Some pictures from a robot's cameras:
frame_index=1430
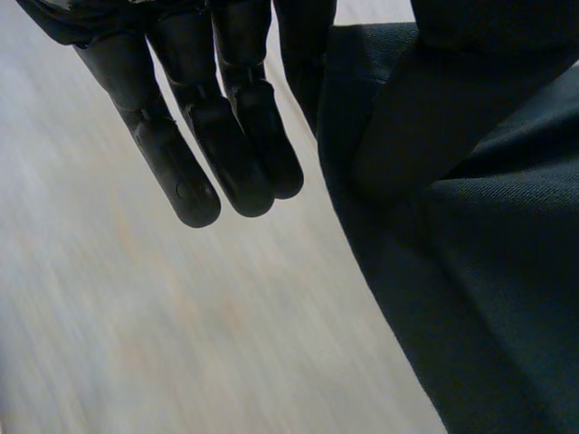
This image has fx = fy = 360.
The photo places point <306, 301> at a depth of fifty-four centimetres.
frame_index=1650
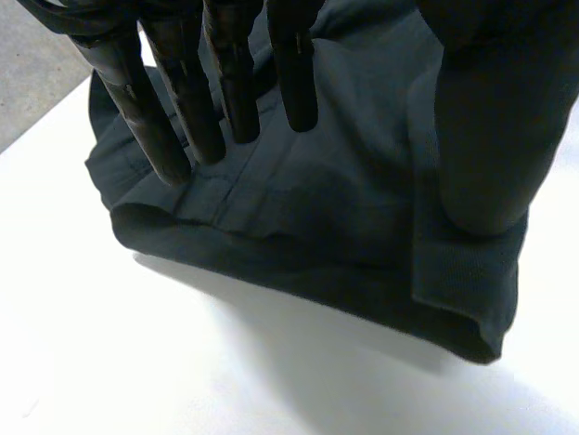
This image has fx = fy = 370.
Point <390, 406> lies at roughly twenty-eight centimetres from the camera.
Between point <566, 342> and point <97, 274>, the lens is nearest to point <566, 342>.
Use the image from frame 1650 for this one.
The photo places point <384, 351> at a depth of thirty centimetres.
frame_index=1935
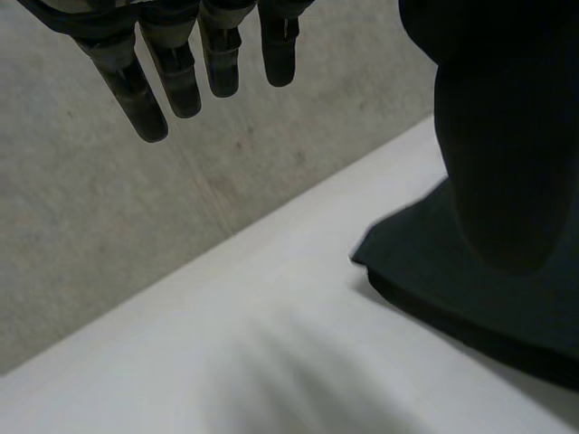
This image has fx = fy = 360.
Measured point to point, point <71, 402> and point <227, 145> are forty-eight centimetres apart.
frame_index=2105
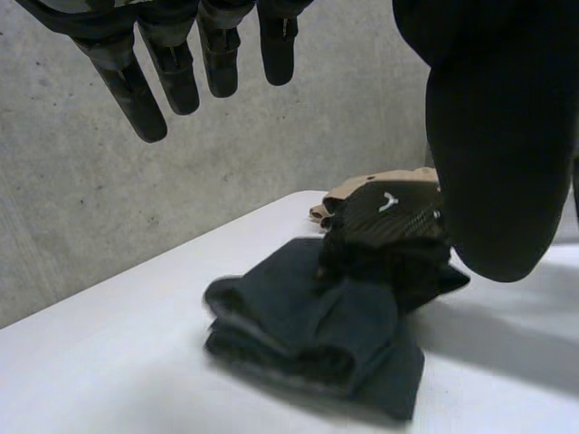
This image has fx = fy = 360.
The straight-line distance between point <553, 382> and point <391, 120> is one hundred twenty-three centimetres.
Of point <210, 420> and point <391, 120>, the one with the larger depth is point <391, 120>.
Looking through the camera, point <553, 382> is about thirty centimetres away.
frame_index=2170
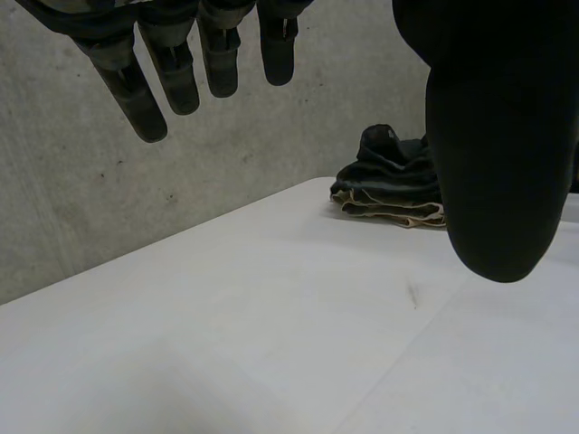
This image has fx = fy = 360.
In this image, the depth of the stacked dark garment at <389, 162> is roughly fifty-nine centimetres.
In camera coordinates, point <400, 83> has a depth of one hundred twenty-four centimetres.
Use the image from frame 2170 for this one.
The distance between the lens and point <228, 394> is thirty-one centimetres.
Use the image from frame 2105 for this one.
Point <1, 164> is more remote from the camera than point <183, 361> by fourteen centimetres.
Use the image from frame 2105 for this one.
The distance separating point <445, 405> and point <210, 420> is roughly twenty centimetres.
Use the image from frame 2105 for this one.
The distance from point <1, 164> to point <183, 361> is forty-three centimetres.
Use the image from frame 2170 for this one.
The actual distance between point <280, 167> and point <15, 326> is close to sixty-three centimetres.
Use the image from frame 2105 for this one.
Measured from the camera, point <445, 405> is twenty-nine centimetres away.
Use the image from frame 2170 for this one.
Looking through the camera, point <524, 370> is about twenty-eight centimetres away.
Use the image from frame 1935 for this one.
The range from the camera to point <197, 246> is sixty-eight centimetres.
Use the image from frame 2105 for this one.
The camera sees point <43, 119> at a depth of fifty-seven centimetres.
